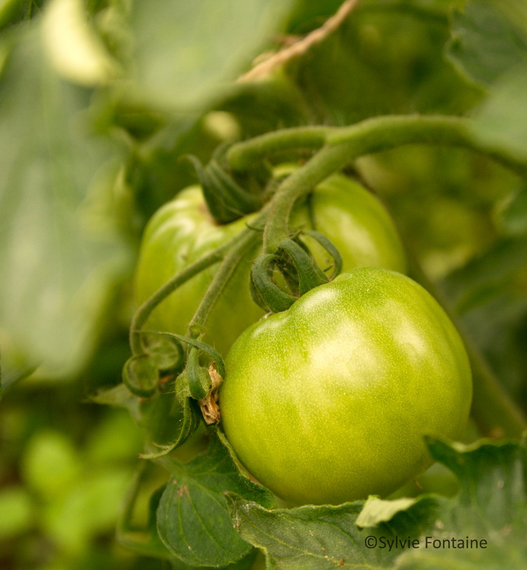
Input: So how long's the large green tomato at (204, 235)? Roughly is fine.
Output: 7 centimeters.
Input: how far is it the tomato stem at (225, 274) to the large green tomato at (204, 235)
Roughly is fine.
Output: 3 centimeters.
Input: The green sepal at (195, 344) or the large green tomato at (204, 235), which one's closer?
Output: The green sepal.
